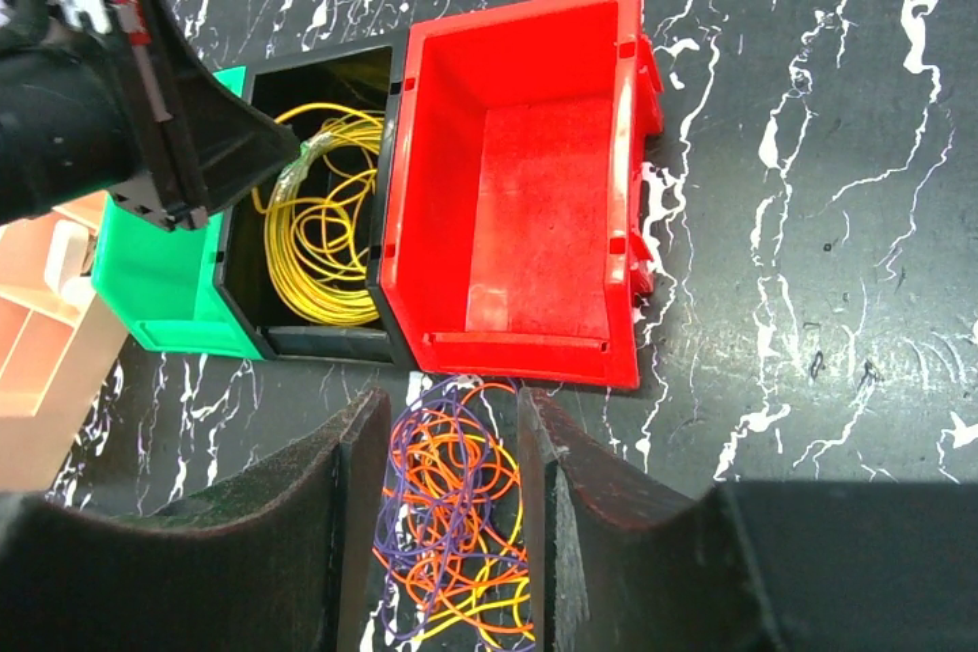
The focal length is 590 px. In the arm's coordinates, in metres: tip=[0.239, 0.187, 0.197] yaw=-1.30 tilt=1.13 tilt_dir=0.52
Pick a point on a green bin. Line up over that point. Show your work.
Green bin: at (154, 272)
Where the gripper would land: (622, 426)
Error right in the picture: about -0.319 m
Error up in the picture: about 0.117 m
Picture right, in the arm's axes = (cos(yaw), sin(yaw)) = (cos(-1.30), sin(-1.30)) = (0.267, -0.964)
Picture up, in the arm's axes = (-sin(yaw), cos(yaw)) = (0.964, 0.267)
Move = error right * picture right + error up * picture up = -0.319 * (0.267, -0.964) + 0.117 * (0.964, 0.267) = (0.028, 0.339) m
Target = tip + move = (0.239, 0.187) + (0.028, 0.339) = (0.267, 0.526) m
Distance to move = sqrt(0.028^2 + 0.339^2) = 0.340 m
Already lined up (within 0.02 m)? 0.340 >= 0.02, so no
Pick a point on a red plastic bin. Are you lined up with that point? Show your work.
Red plastic bin: at (514, 265)
Where the gripper would land: (622, 426)
Error right in the picture: about -0.057 m
Error up in the picture: about 0.095 m
Picture right, in the arm's axes = (cos(yaw), sin(yaw)) = (cos(-1.30), sin(-1.30)) = (0.267, -0.964)
Picture up, in the arm's axes = (-sin(yaw), cos(yaw)) = (0.964, 0.267)
Move = error right * picture right + error up * picture up = -0.057 * (0.267, -0.964) + 0.095 * (0.964, 0.267) = (0.076, 0.080) m
Target = tip + move = (0.239, 0.187) + (0.076, 0.080) = (0.315, 0.267) m
Distance to move = sqrt(0.076^2 + 0.080^2) = 0.110 m
Lined up (within 0.02 m)? 0.110 >= 0.02, so no
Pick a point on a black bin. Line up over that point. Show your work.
Black bin: at (349, 74)
Where the gripper would land: (622, 426)
Error right in the picture: about -0.132 m
Error up in the picture: about 0.207 m
Picture right, in the arm's axes = (cos(yaw), sin(yaw)) = (cos(-1.30), sin(-1.30)) = (0.267, -0.964)
Picture up, in the arm's axes = (-sin(yaw), cos(yaw)) = (0.964, 0.267)
Move = error right * picture right + error up * picture up = -0.132 * (0.267, -0.964) + 0.207 * (0.964, 0.267) = (0.164, 0.183) m
Target = tip + move = (0.239, 0.187) + (0.164, 0.183) = (0.403, 0.370) m
Distance to move = sqrt(0.164^2 + 0.183^2) = 0.246 m
Already lined up (within 0.02 m)? 0.246 >= 0.02, so no
